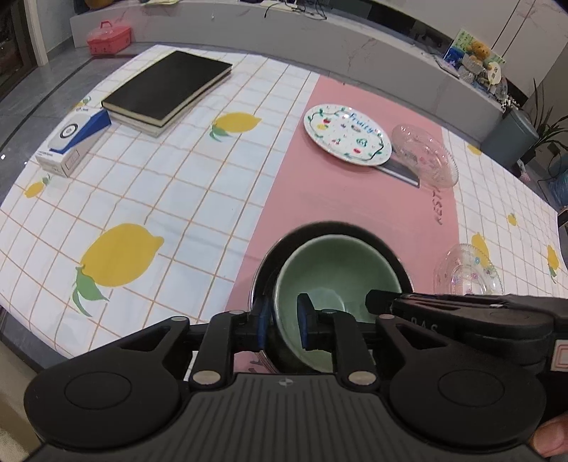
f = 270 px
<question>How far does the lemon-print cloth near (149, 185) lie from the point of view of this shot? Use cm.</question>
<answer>28.9 centimetres</answer>
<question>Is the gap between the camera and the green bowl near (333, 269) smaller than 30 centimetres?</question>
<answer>yes</answer>
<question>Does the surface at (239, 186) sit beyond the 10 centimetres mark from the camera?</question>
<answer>yes</answer>
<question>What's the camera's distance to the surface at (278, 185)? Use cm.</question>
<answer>32.4 centimetres</answer>
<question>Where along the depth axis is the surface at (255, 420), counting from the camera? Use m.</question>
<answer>0.046 metres</answer>
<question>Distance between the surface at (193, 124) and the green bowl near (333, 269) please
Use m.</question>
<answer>0.298 metres</answer>
